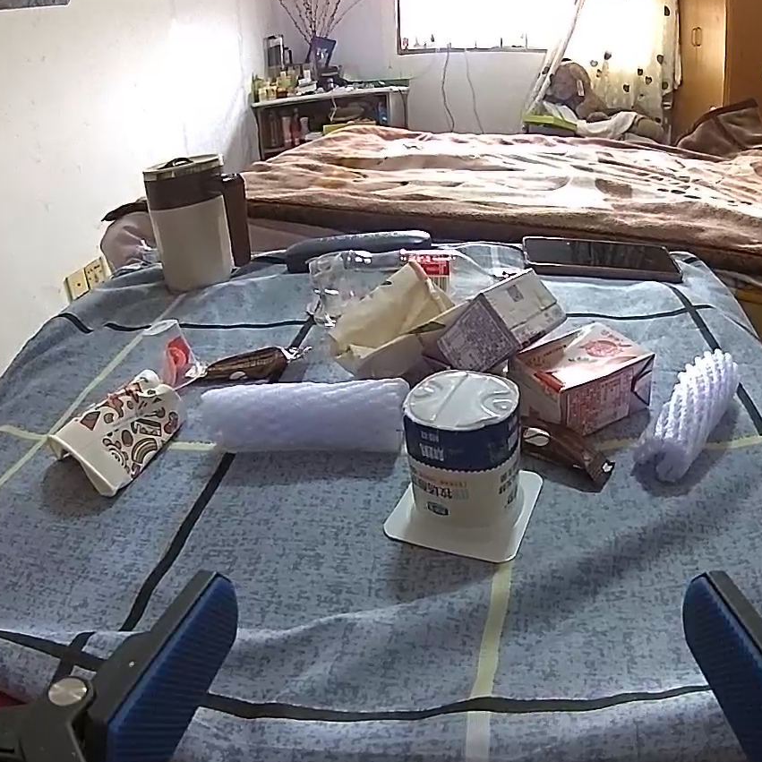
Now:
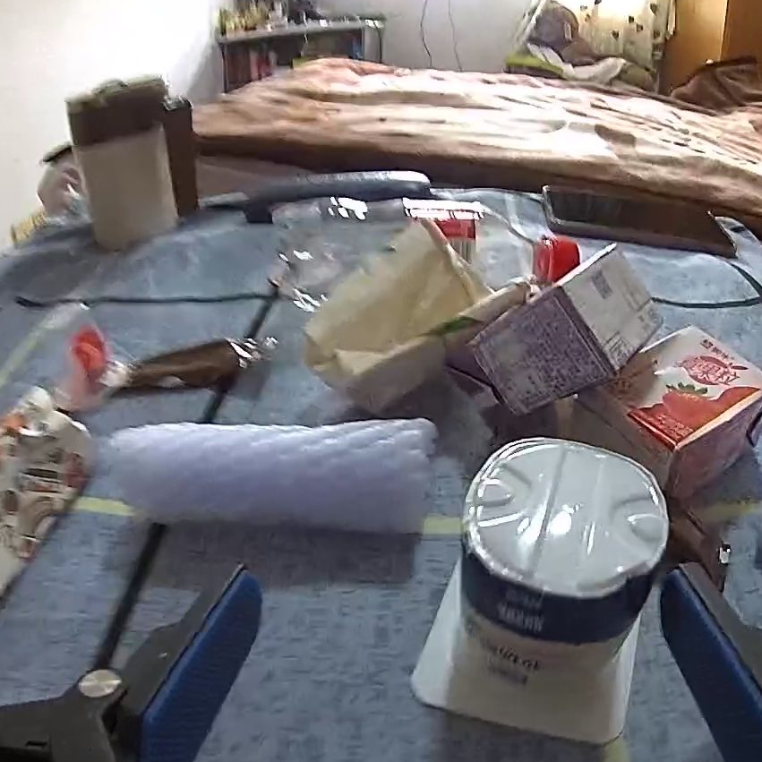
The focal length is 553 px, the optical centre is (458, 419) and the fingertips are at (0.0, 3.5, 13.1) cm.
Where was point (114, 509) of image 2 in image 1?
[197, 447]
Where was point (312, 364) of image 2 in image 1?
[335, 356]
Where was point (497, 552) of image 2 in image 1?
[417, 414]
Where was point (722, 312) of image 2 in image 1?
[650, 321]
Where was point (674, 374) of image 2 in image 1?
[576, 352]
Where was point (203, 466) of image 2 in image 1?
[263, 408]
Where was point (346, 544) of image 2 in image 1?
[350, 458]
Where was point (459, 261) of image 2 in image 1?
[435, 289]
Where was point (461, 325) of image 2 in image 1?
[431, 327]
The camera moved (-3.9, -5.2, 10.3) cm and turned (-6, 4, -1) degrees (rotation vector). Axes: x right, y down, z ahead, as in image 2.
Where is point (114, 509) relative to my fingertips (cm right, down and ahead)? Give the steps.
Same point in image 1: (197, 447)
Lens distortion: too large to triangulate
Depth by eye ≈ 18.1 cm
Right of the camera ≈ -13.2 cm
Down from the camera ≈ 3.4 cm
From the fingertips = (right, down, depth) − fingertips = (-13.2, 3.4, 18.1) − (0.0, 3.5, 13.1) = (-13.2, -0.1, 5.0) cm
Would the fingertips close on that exact spot? no
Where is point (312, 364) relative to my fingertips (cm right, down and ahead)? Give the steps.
Same point in image 1: (335, 356)
Lens distortion: small
Corrected for the turn = (335, 356) rotated by (6, -4, 1) degrees = (293, 292)
Parallax in y = 292 − 364 = -72 px
Pixels from centre = 292 − 419 = -127 px
Depth = (focal length × move down − pixels from centre × move ahead) ÷ parallax = (553 × (-5.2) − (-127) × 10.3) ÷ (-72) = (-2875.6 − (-1308.1)) ÷ (-72) = -1567.5 ÷ (-72) = 21.8 cm
Right of the camera = (x − centre x) × depth ÷ focal length = (312 − 458) × 21.8 ÷ 553 = -5.8 cm
Down from the camera = (y − centre y) × depth ÷ focal length = (364 − 419) × 21.8 ÷ 553 = -2.2 cm
From the fingertips = (right, down, depth) − fingertips = (-5.8, -2.2, 21.8) − (0.0, 3.5, 13.1) = (-5.8, -5.7, 8.7) cm
Would the fingertips close on that exact spot? no
